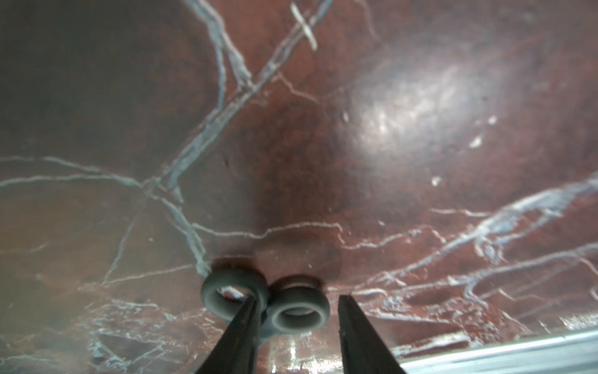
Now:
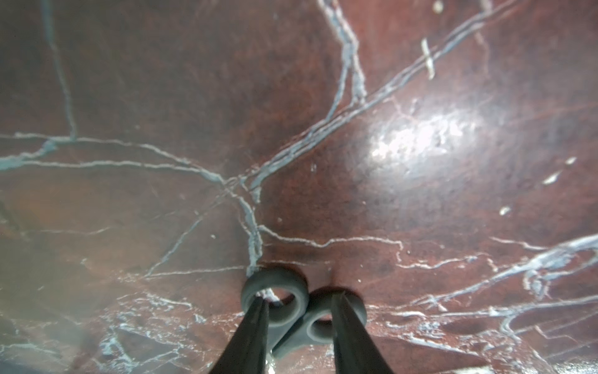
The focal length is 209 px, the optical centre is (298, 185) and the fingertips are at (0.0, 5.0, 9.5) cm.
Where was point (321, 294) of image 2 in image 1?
[278, 284]
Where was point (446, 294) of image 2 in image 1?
[400, 269]
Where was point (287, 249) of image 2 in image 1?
[228, 243]
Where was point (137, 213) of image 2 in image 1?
[69, 226]
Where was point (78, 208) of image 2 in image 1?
[10, 228]
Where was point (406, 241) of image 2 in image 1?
[343, 222]
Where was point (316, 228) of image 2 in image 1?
[249, 220]
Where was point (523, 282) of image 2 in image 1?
[475, 249]
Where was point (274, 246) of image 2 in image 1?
[214, 242]
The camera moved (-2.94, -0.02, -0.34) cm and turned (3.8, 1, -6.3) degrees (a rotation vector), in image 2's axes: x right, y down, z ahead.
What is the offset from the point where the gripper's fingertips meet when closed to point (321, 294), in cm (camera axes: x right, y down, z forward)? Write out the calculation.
Same point in image 1: (278, 284)
Lens distortion: small
With the camera's turn undone = (278, 284) rotated by (-3.8, -1, 6.3) degrees = (262, 299)
Parallax in x = 262 − 321 = -59 px
Pixels from centre = 262 − 298 = -36 px
Depth = (focal length × move right − pixels from centre × move ahead) / parallax = (209 × (-2.94) − (-36) × (-0.34)) / (-59) = (-614.46 − 12.24) / (-59) = -626.7 / (-59) = 10.6 cm
Right of the camera ≈ 1.2 cm
Down from the camera ≈ 5.2 cm
From the fingertips = (right, down, depth) − fingertips = (1.2, 5.2, 10.6) − (0.0, 5.0, 9.5) = (1.2, 0.2, 1.1) cm
If I closed now, would that point be between the fingertips? maybe
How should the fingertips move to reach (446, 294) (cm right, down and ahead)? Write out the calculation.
Same point in image 1: (400, 269)
Lens distortion: small
With the camera's turn undone = (400, 269) rotated by (-3.8, -1, 6.3) degrees = (388, 296)
Parallax in x = 388 − 446 = -58 px
Pixels from centre = 388 − 298 = 90 px
Depth = (focal length × move right − pixels from centre × move ahead) / parallax = (209 × (-2.94) − 90 × (-0.34)) / (-58) = (-614.46 − (-30.6)) / (-58) = -583.86 / (-58) = 10.1 cm
Right of the camera ≈ 7.1 cm
Down from the camera ≈ 4.9 cm
From the fingertips = (right, down, depth) − fingertips = (7.1, 4.9, 10.1) − (0.0, 5.0, 9.5) = (7.1, -0.1, 0.6) cm
If I closed now, would that point be between the fingertips? no
